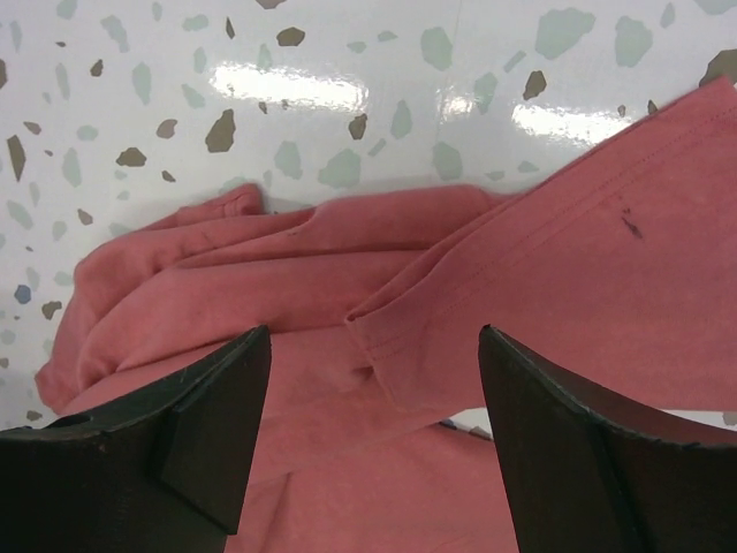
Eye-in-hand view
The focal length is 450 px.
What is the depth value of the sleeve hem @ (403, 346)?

about 19.5 cm

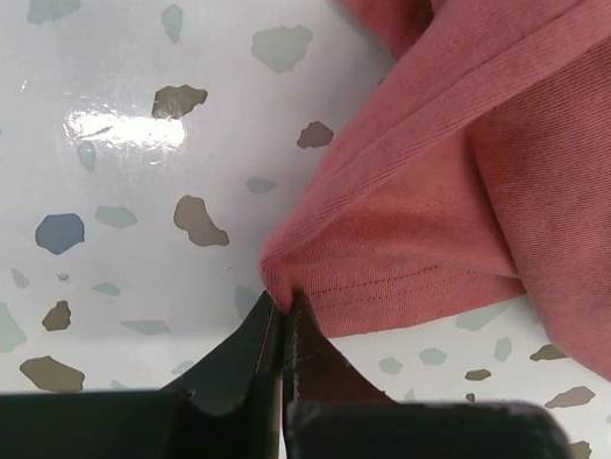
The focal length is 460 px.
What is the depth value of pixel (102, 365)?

about 15.8 cm

